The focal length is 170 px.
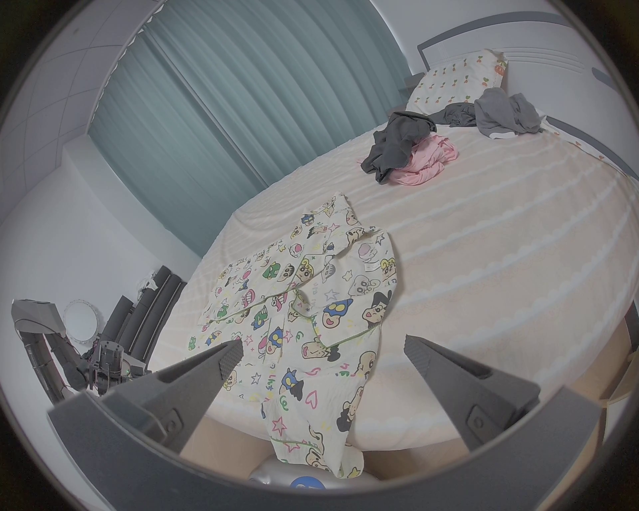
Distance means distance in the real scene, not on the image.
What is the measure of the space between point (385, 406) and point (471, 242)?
0.852ft

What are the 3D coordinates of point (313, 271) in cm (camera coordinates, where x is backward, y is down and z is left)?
(-35.8, 3.2, 1.3)

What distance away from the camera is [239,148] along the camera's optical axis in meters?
1.37

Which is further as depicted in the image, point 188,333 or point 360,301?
point 188,333

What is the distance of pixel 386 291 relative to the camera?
22.0 cm

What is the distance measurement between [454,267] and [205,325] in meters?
0.61

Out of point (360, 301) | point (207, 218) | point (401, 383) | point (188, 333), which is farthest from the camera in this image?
point (207, 218)

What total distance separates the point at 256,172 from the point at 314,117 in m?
0.75

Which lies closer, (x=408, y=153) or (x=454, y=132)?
(x=408, y=153)

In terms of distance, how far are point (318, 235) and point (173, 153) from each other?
77.68 inches

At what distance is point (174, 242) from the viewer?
1.98 meters

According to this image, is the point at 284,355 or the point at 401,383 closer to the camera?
the point at 401,383

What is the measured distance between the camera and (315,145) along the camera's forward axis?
138.7cm

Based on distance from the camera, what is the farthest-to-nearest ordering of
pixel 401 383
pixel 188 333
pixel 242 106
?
pixel 242 106, pixel 188 333, pixel 401 383

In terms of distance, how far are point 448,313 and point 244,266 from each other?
22.79 inches

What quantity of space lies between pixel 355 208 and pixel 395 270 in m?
0.26

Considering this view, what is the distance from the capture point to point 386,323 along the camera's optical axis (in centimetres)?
21.9

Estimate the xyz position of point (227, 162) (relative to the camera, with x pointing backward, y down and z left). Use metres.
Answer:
(-1.453, -0.919, 0.902)

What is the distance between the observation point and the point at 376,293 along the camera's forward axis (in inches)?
8.77

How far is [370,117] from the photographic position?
120.9 centimetres

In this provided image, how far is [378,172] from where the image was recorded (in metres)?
0.46

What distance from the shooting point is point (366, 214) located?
15.97 inches

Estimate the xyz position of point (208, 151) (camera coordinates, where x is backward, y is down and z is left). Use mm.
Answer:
(-1345, -1020, 1078)
